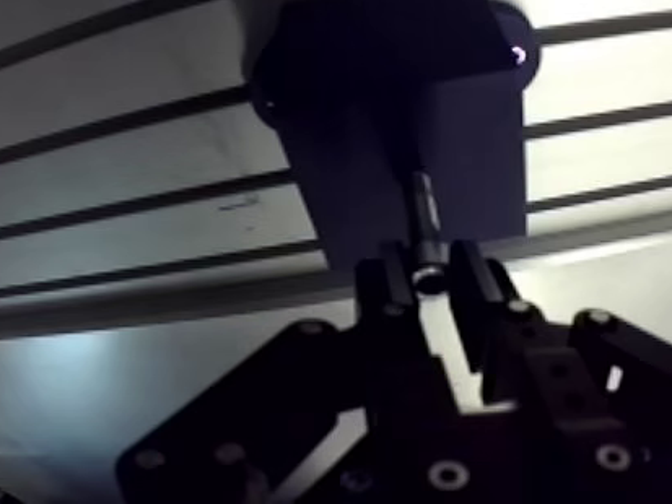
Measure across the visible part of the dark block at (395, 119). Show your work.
True span ≈ 7.5 cm
Endpoints: (284, 148), (525, 87)
Span in pixels = √((525 − 284)² + (148 − 87)²) = 249 px
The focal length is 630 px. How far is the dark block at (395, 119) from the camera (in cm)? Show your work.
Depth = focal length × true span ÷ span in pixels = 630 × 7.5 ÷ 249 = 19.0 cm
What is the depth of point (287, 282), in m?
0.35
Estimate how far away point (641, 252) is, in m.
0.32
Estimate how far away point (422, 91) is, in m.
0.18
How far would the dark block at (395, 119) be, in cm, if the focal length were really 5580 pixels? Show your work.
Depth = focal length × true span ÷ span in pixels = 5580 × 7.5 ÷ 249 = 168.1 cm
